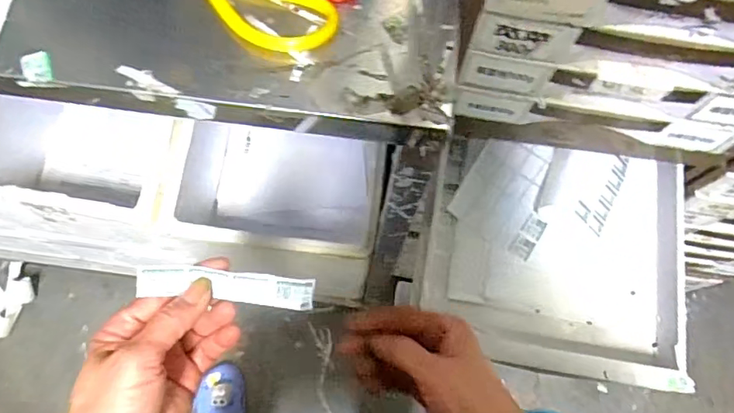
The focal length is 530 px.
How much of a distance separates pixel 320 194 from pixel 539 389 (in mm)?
739

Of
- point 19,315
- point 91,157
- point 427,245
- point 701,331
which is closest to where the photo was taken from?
point 427,245

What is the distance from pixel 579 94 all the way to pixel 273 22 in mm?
282

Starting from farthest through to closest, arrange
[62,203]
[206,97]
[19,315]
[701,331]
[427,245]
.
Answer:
1. [701,331]
2. [19,315]
3. [62,203]
4. [427,245]
5. [206,97]

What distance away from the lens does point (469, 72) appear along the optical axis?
17.98 inches

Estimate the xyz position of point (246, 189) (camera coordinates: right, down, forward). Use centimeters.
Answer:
(-22.1, -3.2, 96.4)

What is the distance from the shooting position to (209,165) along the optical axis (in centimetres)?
97.2

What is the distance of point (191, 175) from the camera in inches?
37.88

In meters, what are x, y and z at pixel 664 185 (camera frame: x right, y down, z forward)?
(0.346, -0.025, 0.612)

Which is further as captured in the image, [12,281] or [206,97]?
[12,281]

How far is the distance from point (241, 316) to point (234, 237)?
1.903 ft

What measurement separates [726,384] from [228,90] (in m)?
1.529

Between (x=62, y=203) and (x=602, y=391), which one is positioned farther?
(x=602, y=391)

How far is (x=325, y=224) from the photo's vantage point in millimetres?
1030

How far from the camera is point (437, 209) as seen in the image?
54.7 cm

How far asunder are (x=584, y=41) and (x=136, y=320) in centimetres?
37.3

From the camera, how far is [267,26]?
0.368m

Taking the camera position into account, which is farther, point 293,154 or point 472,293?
point 293,154

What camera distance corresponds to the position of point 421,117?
35.0 centimetres

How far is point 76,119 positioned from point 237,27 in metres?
0.722

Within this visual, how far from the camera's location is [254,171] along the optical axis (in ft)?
3.199

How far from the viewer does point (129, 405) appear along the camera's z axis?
0.935ft

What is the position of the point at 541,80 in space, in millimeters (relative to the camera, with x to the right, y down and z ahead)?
(149, -108, 451)
